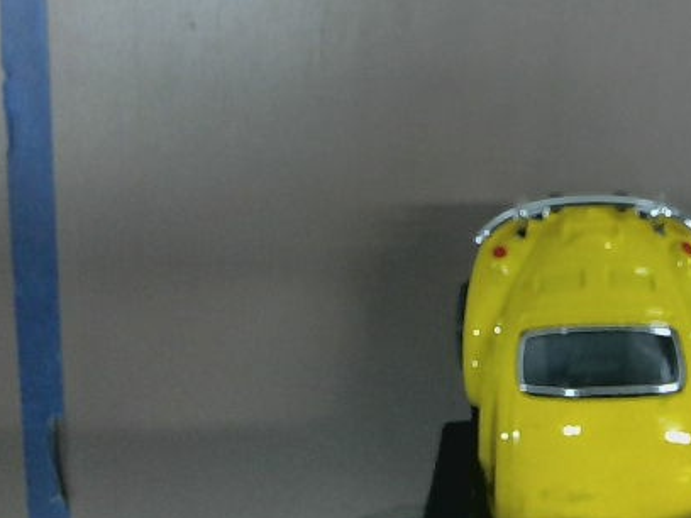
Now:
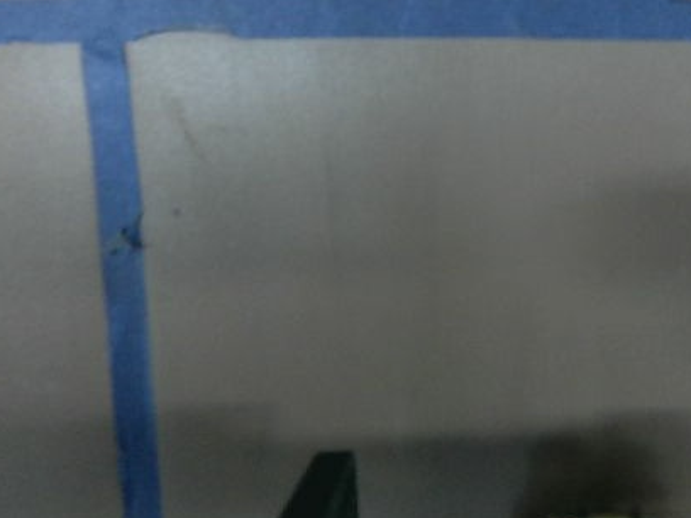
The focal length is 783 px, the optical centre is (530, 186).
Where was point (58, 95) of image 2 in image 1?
out of view
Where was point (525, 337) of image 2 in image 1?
out of view
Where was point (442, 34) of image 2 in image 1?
out of view
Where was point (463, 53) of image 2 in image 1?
out of view
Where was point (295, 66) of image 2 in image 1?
out of view
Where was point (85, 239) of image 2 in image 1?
out of view
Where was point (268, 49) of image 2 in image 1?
out of view
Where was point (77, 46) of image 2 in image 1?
out of view
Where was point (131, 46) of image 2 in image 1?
out of view
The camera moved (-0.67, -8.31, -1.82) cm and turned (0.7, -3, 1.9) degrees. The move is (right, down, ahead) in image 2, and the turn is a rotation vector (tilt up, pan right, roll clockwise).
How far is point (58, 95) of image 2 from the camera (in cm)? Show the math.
Same point in image 1: out of view, so can't triangulate
Depth by eye: about 18.3 cm
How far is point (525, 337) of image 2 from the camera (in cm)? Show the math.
Same point in image 1: out of view, so can't triangulate
Depth by eye: about 18.4 cm
